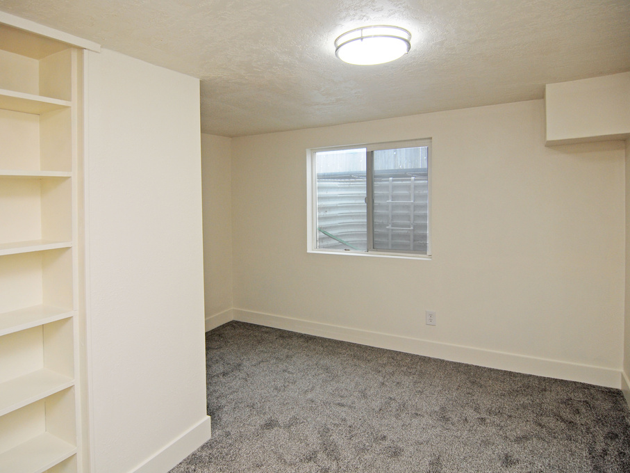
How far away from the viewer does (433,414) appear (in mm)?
2619

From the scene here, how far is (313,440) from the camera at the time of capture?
7.79ft

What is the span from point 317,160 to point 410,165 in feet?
3.45

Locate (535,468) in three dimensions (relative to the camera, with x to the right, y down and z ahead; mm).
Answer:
(1163, 1223, 2084)

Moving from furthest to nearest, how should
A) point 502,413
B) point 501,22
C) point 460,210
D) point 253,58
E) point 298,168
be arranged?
1. point 298,168
2. point 460,210
3. point 502,413
4. point 253,58
5. point 501,22

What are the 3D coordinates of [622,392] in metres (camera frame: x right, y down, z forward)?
(2.20, 1.12, 2.83)

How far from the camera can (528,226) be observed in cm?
315

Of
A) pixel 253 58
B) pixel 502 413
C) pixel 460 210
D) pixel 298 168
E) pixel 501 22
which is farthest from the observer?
pixel 298 168

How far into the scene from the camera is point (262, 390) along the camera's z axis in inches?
118

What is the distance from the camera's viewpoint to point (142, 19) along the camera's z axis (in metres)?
1.62

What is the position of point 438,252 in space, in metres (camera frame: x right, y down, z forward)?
(1.10, 0.15, 3.53)

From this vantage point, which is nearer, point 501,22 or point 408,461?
point 501,22

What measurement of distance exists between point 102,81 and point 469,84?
2176 millimetres

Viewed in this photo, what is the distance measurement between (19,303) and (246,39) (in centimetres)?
165

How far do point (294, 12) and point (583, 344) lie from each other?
10.1 feet

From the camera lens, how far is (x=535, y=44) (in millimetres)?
1964

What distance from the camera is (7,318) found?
68.6 inches

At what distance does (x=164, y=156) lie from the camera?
2.16 m

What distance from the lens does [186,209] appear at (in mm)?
2300

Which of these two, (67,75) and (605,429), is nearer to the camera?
(67,75)

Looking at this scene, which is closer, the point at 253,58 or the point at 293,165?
the point at 253,58

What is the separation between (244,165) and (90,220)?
9.41 feet

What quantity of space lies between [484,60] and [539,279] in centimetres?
184
